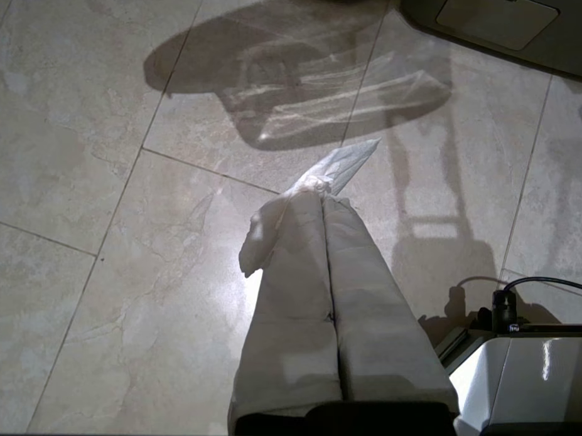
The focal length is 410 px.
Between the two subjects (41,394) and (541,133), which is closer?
(41,394)

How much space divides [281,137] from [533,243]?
461 millimetres

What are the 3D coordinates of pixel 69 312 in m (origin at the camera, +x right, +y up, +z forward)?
(-0.350, -0.150, 0.630)

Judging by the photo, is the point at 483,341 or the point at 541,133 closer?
the point at 483,341

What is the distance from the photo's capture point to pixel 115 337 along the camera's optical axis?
62.8cm

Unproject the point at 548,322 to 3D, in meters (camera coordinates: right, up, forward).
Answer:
(0.423, -0.171, 0.668)

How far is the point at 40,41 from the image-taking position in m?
0.693

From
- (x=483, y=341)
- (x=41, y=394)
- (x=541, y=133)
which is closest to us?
(x=483, y=341)

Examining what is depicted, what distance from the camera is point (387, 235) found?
26.63 inches

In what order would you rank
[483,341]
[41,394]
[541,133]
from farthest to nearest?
1. [541,133]
2. [41,394]
3. [483,341]

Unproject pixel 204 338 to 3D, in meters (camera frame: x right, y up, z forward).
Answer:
(-0.137, -0.190, 0.636)

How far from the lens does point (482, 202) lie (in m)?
0.694

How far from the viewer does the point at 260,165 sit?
0.683 m

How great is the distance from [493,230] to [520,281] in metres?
0.095

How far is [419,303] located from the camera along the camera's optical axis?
0.663m

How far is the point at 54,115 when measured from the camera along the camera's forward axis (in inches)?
26.58

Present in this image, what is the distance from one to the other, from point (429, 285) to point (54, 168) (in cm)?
64.5

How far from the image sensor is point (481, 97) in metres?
0.724

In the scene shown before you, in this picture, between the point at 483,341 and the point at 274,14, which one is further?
the point at 274,14

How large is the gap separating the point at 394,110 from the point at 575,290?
42.8 cm

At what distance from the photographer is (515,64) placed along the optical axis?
737 millimetres

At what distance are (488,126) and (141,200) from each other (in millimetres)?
605

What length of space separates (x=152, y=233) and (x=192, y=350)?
198mm
